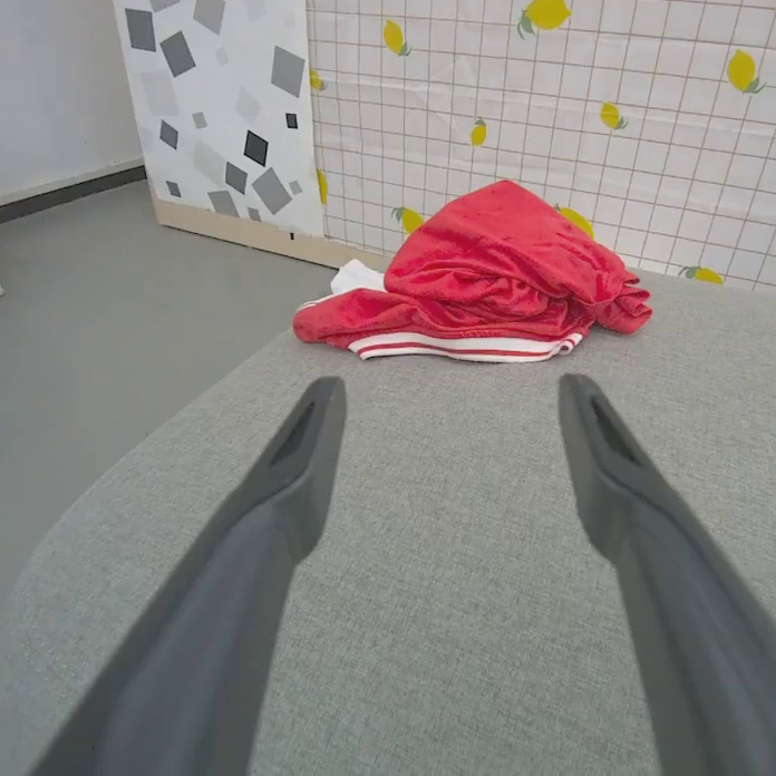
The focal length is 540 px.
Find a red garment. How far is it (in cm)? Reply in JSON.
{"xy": [502, 281], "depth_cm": 35.3}
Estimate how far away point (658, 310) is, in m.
0.433
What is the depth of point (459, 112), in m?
1.005
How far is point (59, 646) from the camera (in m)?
0.225
